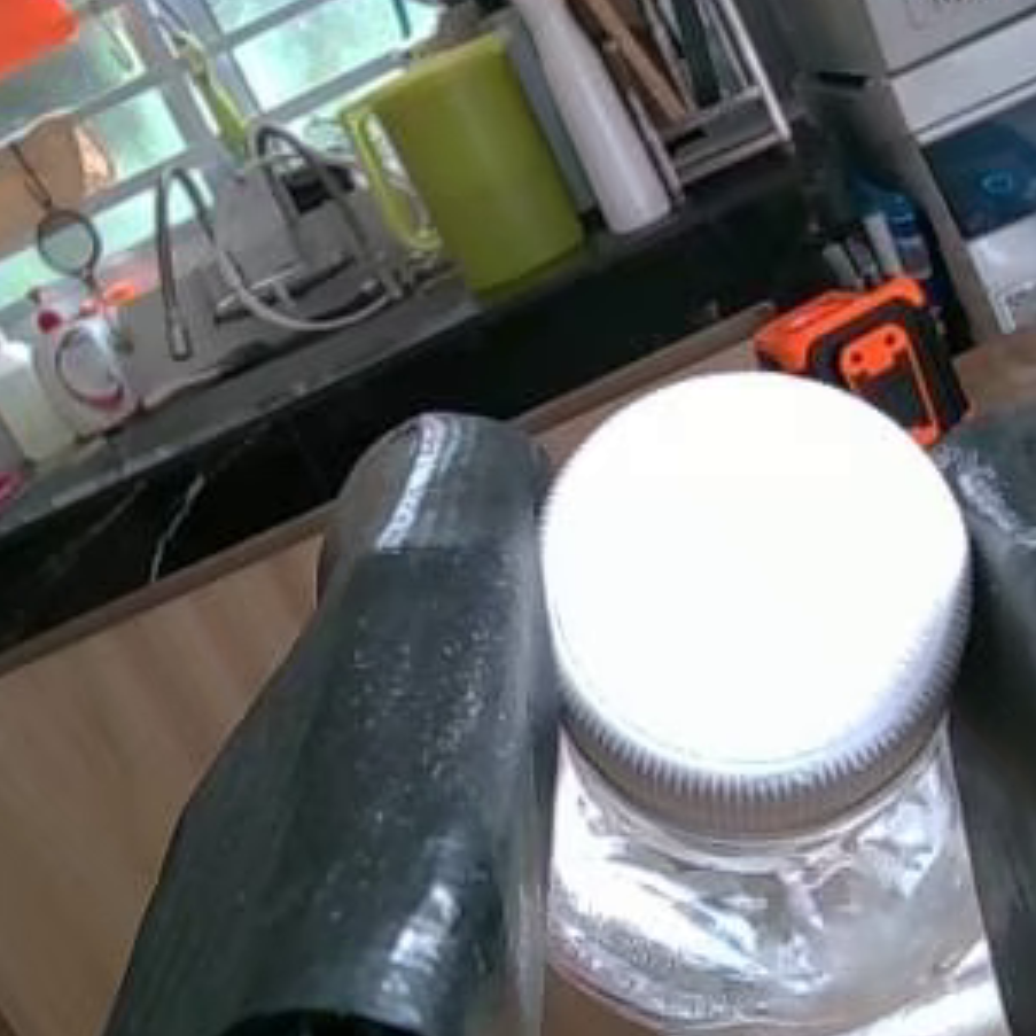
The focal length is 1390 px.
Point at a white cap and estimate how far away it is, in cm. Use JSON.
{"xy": [755, 542], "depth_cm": 8.5}
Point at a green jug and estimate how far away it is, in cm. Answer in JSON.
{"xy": [459, 115], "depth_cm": 113.9}
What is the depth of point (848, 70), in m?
1.111
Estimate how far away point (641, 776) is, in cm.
8.1
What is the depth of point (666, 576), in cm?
8.5
